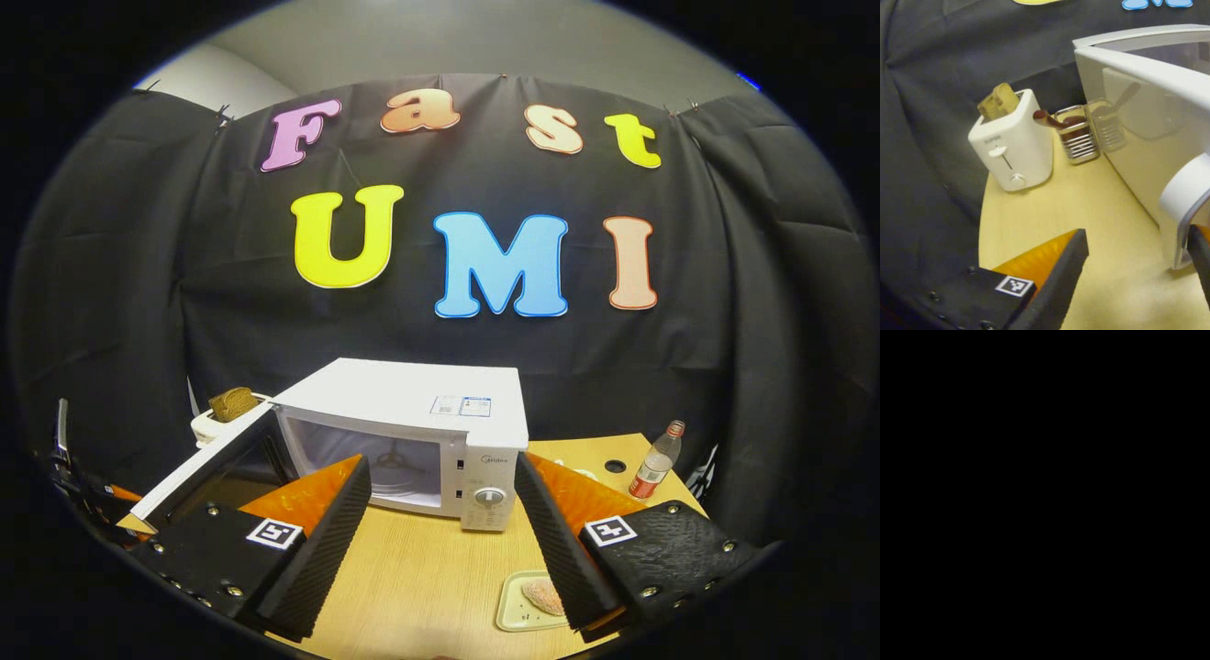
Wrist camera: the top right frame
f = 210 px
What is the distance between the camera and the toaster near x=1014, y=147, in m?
0.423 m
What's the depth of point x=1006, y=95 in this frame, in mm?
467 mm
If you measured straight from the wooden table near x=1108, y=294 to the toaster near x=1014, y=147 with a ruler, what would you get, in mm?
337 mm
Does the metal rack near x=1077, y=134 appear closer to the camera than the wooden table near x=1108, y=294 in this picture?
no
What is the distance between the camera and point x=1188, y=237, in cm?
11.0 cm
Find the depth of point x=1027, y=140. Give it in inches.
16.5 in
